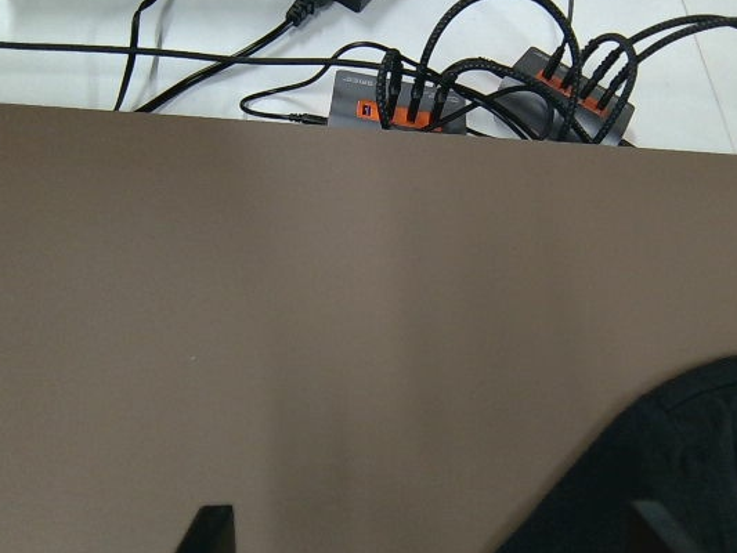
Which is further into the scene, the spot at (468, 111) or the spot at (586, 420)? I think the spot at (468, 111).
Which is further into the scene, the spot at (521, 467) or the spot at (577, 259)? I think the spot at (577, 259).
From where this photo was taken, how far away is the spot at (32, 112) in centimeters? The camera is 30.7 cm from the spot at (32, 112).
